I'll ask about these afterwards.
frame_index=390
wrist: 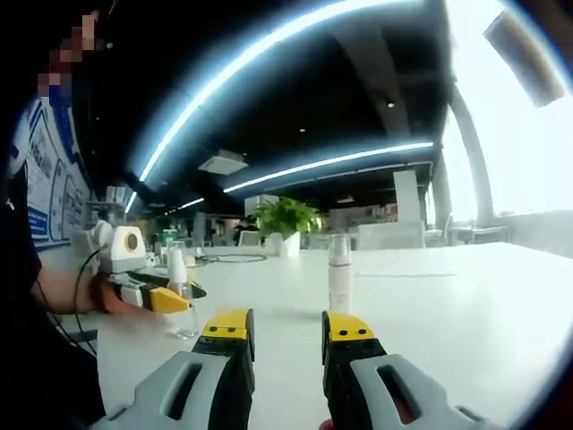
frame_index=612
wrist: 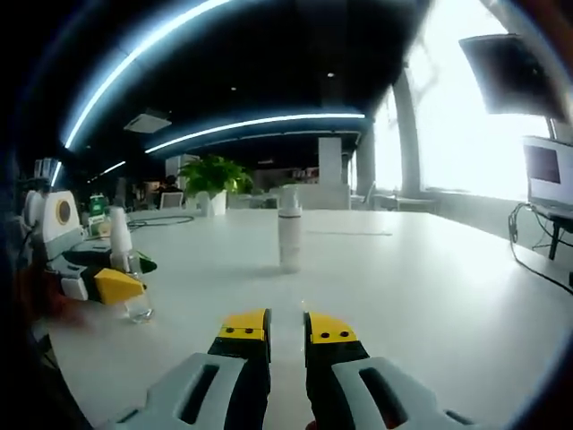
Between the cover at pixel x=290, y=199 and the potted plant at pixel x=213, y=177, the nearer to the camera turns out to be the cover.
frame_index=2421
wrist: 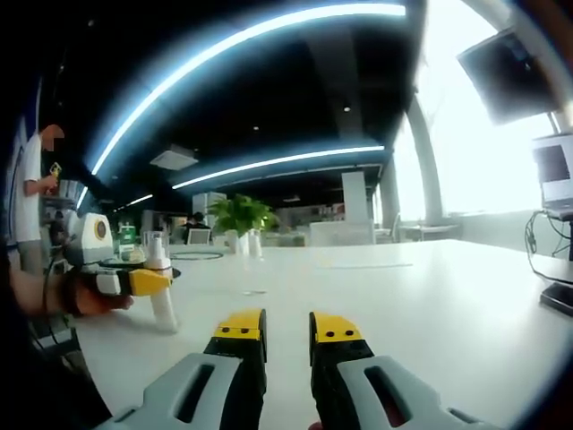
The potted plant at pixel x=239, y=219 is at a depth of 0.91 m.
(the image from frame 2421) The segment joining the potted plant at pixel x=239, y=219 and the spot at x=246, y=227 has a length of 0.05 m.
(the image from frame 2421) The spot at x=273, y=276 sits 0.48 m from the camera.
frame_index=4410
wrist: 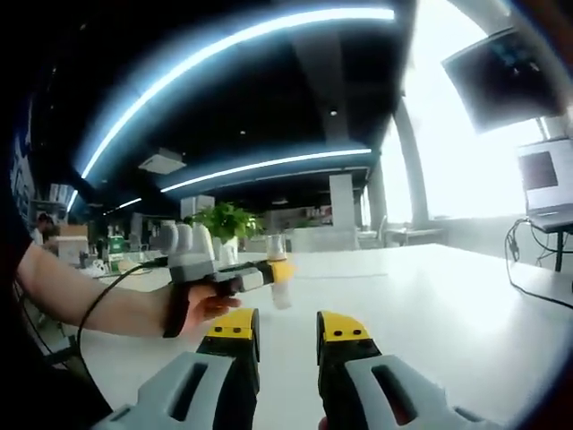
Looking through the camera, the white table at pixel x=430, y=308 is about 0.24 m away.
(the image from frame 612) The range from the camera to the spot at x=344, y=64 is 1.95 m.
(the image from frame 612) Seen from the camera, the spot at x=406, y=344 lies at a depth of 0.11 m.
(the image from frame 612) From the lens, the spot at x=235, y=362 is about 0.05 m away.
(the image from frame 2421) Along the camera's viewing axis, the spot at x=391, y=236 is 2.44 m out.
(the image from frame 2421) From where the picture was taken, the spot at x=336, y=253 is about 0.87 m away.
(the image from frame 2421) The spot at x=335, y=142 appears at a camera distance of 3.50 m.
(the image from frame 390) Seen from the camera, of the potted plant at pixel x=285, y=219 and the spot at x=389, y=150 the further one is the spot at x=389, y=150.
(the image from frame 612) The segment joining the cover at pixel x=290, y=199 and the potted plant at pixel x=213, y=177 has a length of 0.69 m.
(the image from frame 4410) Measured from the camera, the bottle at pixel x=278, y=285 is 0.30 m away.
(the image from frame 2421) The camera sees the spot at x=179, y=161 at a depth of 3.25 m.
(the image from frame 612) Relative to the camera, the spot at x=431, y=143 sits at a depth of 1.48 m.
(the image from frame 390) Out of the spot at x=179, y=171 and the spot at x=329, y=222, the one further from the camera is the spot at x=329, y=222.
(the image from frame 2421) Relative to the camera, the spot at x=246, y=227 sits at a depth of 0.93 m.
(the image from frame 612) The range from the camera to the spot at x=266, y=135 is 4.49 m.
